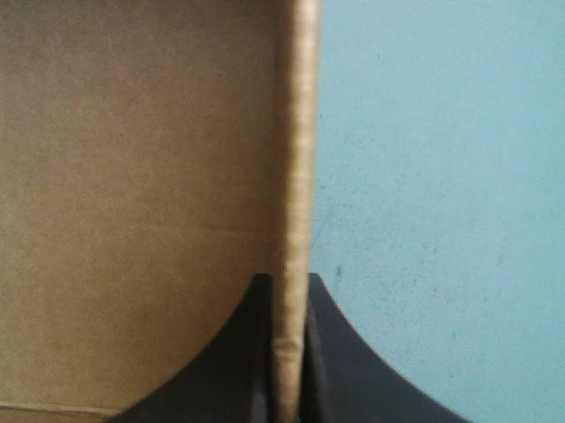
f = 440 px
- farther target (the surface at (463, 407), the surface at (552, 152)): the surface at (552, 152)
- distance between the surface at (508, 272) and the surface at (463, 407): 5 inches
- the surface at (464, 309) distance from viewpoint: 15 inches
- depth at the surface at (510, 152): 17 inches
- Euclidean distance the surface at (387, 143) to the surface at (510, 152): 5 inches
